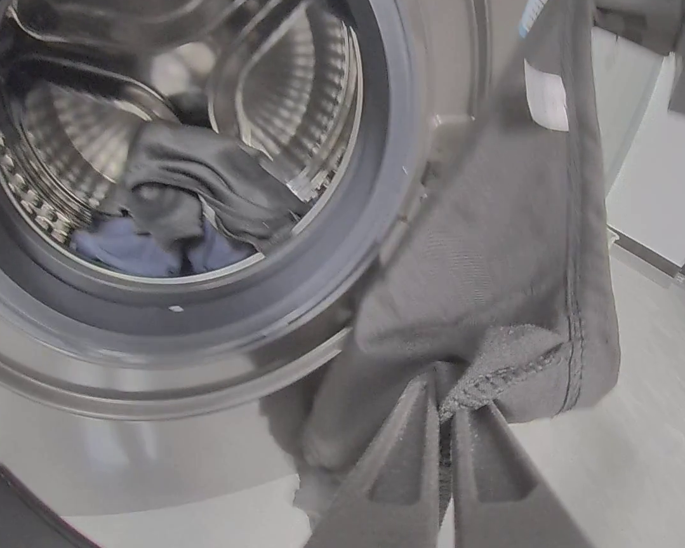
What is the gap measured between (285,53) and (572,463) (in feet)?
2.882

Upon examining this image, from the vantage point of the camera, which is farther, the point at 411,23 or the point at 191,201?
the point at 191,201

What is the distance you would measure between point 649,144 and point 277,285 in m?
2.349

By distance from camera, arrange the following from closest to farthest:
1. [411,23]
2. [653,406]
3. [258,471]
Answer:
[411,23]
[258,471]
[653,406]

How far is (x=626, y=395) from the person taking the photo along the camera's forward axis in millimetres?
675

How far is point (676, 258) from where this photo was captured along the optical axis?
1.395 m

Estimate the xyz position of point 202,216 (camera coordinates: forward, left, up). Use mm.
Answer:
(305, 131, 48)

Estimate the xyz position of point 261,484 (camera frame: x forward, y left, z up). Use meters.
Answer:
(0.452, 0.126, -0.298)

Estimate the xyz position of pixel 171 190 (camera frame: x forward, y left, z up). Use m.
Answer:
(0.297, 0.161, 0.070)

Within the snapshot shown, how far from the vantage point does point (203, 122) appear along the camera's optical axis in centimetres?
40.5

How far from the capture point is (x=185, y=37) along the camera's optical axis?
33.5 centimetres

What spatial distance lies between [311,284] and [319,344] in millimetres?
76

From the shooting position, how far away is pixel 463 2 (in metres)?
0.170

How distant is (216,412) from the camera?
12.15 inches

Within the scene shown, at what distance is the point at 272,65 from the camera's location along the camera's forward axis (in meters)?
0.404

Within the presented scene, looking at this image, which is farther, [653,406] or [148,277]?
[653,406]

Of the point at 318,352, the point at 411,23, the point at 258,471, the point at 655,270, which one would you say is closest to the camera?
the point at 411,23

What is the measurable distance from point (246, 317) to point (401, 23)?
0.244 meters

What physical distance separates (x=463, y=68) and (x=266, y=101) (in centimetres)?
30.9

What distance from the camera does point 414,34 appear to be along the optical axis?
18.0 centimetres

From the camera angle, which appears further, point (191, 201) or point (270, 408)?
point (270, 408)

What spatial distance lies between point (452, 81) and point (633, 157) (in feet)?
7.320

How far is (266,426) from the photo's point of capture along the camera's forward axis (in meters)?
0.363
